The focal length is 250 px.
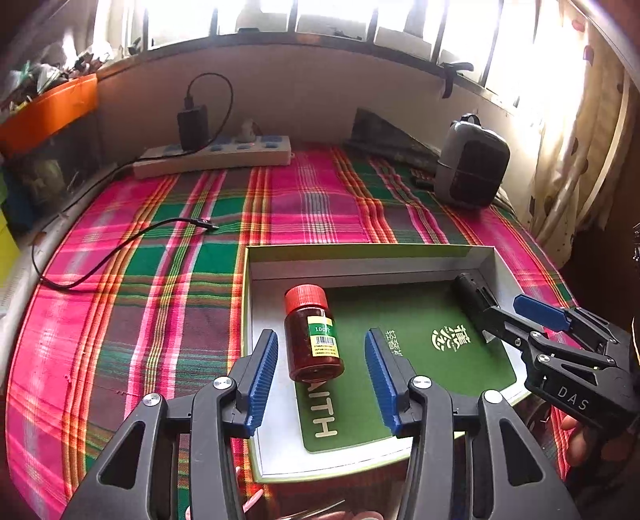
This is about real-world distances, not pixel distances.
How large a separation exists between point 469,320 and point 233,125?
46.1 centimetres

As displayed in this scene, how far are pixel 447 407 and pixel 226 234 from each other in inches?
8.76

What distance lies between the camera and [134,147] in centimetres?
33.9

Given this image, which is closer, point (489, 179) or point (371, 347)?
point (371, 347)

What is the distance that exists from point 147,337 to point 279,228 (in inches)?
6.24

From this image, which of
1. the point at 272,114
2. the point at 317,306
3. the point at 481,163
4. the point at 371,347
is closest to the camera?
the point at 371,347

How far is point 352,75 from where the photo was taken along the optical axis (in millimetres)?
333

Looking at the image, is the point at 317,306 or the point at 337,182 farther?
the point at 337,182

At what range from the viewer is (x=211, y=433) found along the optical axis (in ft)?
0.173

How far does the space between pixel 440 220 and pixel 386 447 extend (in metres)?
0.279

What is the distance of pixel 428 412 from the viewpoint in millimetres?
61

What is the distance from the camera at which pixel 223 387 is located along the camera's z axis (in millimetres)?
73

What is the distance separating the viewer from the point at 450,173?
29.5cm

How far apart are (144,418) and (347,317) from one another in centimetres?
14.7

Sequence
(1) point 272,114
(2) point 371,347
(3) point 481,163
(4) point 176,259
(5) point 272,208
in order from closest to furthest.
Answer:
1. (2) point 371,347
2. (4) point 176,259
3. (5) point 272,208
4. (3) point 481,163
5. (1) point 272,114

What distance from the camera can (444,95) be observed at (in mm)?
354

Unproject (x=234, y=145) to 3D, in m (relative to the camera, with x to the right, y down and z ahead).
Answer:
(-0.129, -0.193, 0.324)

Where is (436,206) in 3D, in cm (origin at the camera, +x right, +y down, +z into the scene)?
(17.0, -9.6, 32.3)

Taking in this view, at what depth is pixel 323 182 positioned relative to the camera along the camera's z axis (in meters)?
0.320

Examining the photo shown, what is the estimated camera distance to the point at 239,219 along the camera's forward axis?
23.9cm

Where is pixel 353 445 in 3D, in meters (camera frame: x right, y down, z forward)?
(0.020, 0.101, 0.117)

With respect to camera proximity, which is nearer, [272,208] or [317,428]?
[317,428]

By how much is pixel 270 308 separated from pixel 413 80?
1.557ft
